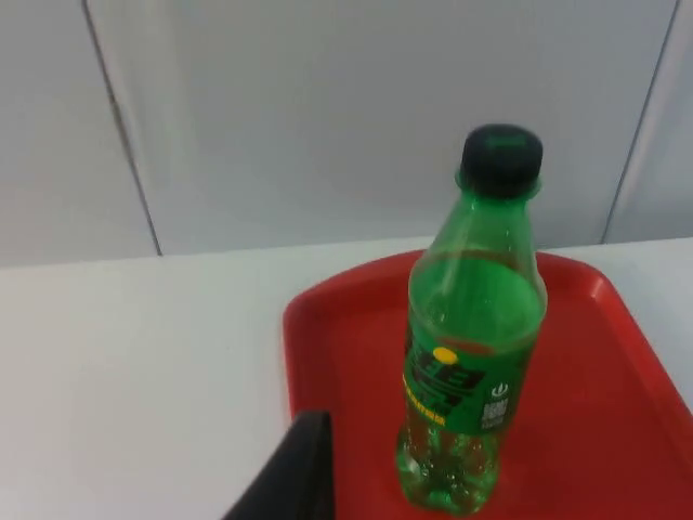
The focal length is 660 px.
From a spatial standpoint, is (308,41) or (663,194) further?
(663,194)

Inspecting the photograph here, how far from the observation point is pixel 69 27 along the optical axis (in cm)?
42.1

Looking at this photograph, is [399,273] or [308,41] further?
[399,273]

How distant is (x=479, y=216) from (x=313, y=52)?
0.796 feet

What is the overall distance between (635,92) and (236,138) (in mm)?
301

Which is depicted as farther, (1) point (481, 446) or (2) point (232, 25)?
(2) point (232, 25)

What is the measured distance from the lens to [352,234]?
571 mm

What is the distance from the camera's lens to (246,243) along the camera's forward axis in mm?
562

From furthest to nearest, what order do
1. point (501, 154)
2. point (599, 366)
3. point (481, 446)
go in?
point (599, 366) → point (481, 446) → point (501, 154)

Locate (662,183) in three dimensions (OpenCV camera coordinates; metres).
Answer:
(0.266, -0.076, 0.573)

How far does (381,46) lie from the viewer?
1.491 feet

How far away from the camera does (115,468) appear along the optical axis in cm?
42.0

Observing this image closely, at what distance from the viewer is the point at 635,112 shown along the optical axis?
1.701 feet

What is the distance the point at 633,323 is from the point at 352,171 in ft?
0.783

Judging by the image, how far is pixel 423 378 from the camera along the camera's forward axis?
312 mm

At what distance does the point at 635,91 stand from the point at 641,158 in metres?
0.068

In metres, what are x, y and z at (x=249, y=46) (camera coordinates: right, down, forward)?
(-0.067, -0.150, 0.443)

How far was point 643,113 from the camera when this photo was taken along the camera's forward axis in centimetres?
52.0

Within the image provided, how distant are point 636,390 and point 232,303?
300 millimetres

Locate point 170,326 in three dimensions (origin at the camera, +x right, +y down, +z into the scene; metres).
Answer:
(-0.136, 0.041, 0.503)

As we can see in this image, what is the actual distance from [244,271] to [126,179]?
11.5cm

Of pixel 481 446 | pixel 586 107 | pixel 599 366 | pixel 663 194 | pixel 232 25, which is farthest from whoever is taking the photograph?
pixel 663 194

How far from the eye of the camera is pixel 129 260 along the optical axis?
0.557 m
